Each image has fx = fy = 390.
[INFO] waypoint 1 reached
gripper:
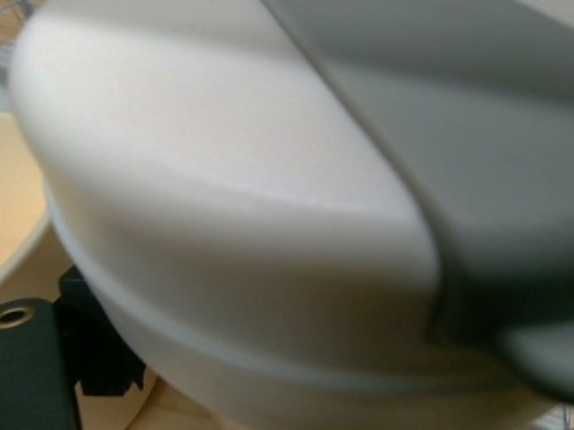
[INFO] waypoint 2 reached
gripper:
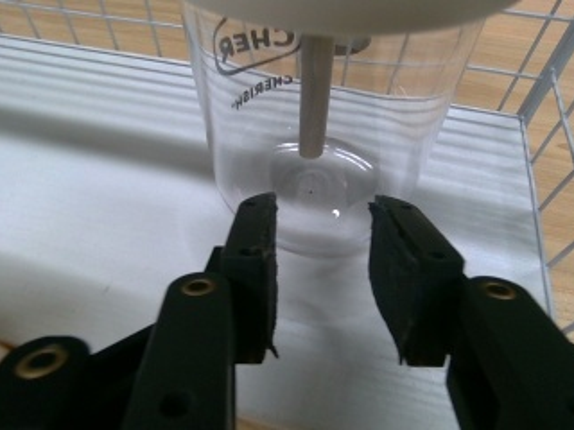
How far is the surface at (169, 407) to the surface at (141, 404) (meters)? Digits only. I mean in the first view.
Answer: 0.010
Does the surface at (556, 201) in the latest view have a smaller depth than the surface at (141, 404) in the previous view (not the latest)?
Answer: no
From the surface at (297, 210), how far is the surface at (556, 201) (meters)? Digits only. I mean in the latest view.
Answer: 0.120
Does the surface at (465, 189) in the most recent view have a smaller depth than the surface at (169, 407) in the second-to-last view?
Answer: no
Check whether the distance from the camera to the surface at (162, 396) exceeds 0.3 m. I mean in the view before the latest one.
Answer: no
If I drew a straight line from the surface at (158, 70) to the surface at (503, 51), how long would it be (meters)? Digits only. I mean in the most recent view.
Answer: 0.211
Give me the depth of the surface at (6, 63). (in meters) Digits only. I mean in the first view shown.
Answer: 0.282
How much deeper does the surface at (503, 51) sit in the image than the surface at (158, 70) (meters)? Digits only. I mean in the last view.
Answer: 0.042
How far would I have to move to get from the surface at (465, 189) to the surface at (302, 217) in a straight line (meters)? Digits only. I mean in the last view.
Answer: 0.071
